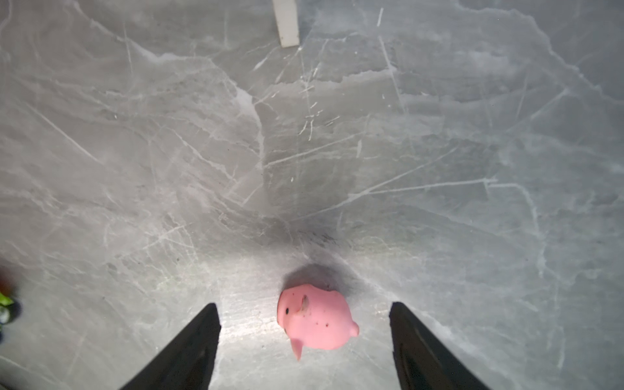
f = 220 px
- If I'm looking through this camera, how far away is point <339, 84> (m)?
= 0.149
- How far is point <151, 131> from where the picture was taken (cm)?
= 15.1
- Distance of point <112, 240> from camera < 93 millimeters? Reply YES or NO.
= NO
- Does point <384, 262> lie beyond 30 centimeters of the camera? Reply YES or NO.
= NO
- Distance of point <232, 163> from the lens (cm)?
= 15.0
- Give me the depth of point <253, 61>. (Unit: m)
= 0.149
